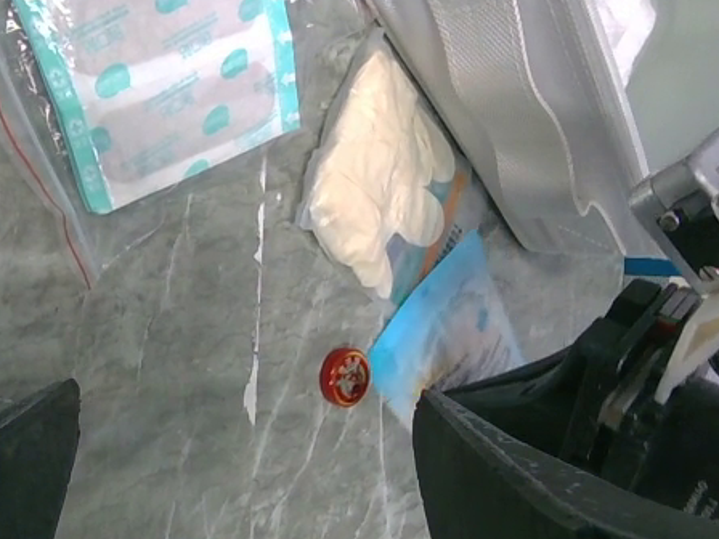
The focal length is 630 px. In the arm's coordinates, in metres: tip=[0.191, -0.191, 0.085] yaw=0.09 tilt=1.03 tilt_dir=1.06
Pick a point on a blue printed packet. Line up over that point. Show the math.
Blue printed packet: pixel (162, 47)
Going straight down, the gripper lands at: (95, 360)
Error right in the picture ≈ 0.013 m
Error up in the picture ≈ 0.096 m
Picture right, in the arm's axes = (cos(yaw), sin(yaw)) = (cos(0.09), sin(0.09)) = (0.996, 0.090)
Picture up, in the arm's axes = (-sin(yaw), cos(yaw)) = (-0.090, 0.996)
Move = error right * picture right + error up * picture up = 0.013 * (0.996, 0.090) + 0.096 * (-0.090, 0.996) = (0.004, 0.097) m
New position = tip + move = (0.191, -0.191) + (0.004, 0.097) = (0.195, -0.094) m
Length of the move = sqrt(0.004^2 + 0.097^2) = 0.097 m
Lined up already (within 0.02 m)? 0.097 >= 0.02, so no
